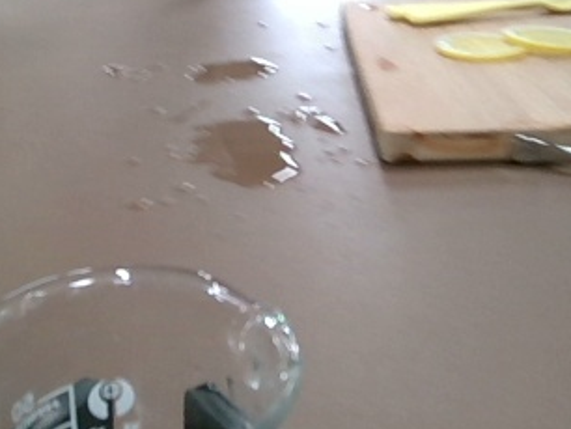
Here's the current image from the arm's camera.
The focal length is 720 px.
* **point (325, 381) vs point (6, 226) farther:** point (6, 226)
* **range point (249, 66) to point (6, 226) (mm):** 269
* **camera-to-point (491, 183) distance (mm):** 348
* **point (517, 34) depth estimate (mm):** 494
